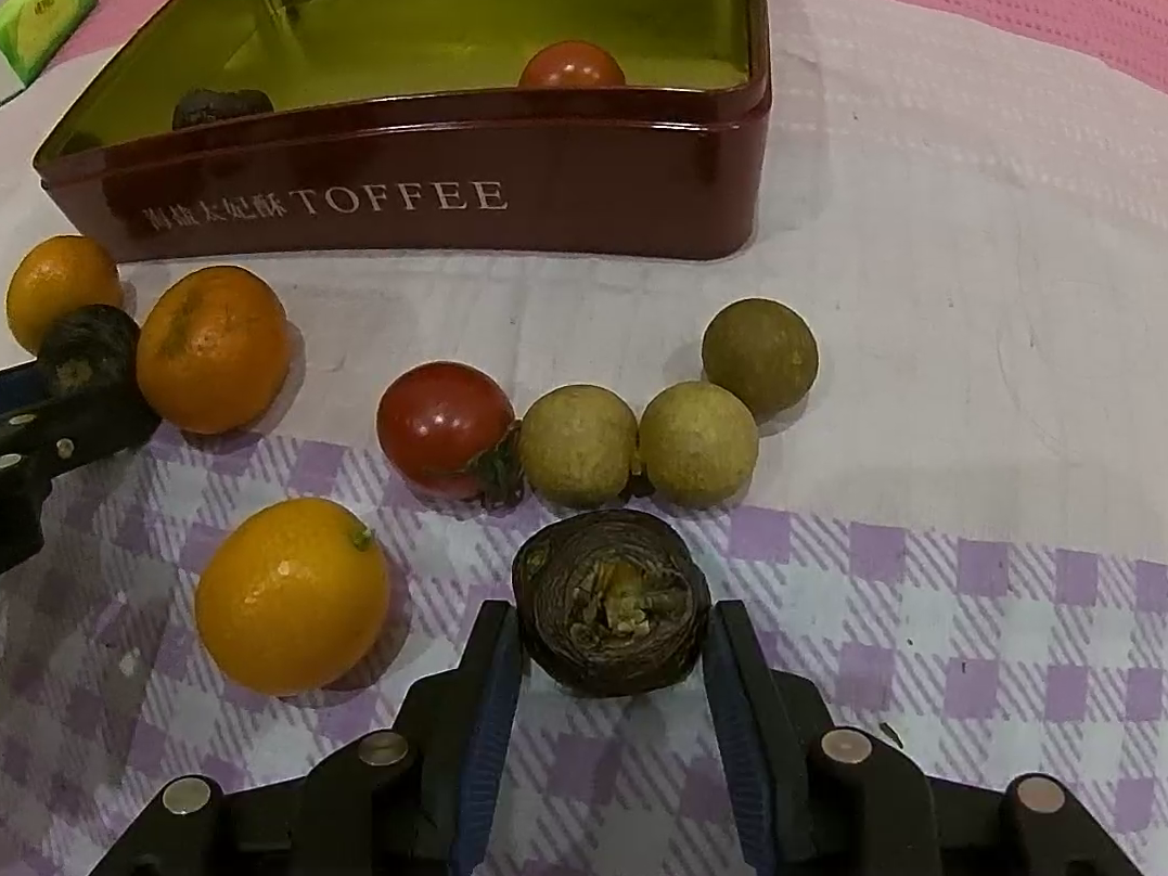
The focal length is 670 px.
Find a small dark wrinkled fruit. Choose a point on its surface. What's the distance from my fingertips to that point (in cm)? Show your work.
Where the fingertips would meet: at (615, 633), depth ≈ 12.9 cm
Small dark wrinkled fruit: at (612, 593), depth ≈ 11.1 cm
Ahead = object depth − fingertip depth = 11.1 − 12.9 = -1.8 cm
Right of the fingertips ≈ -0.1 cm
Down from the fingertips ≈ -1.2 cm
Distance = √(ahead² + right² + down²) = √((-1.8)² + (-0.1)² + (-1.2)²) = 2.2 cm
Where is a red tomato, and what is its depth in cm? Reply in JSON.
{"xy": [563, 64], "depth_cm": 16.4}
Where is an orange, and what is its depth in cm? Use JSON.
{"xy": [292, 593], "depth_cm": 10.6}
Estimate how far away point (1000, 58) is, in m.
0.206
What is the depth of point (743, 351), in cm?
13.0
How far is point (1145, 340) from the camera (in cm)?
14.8
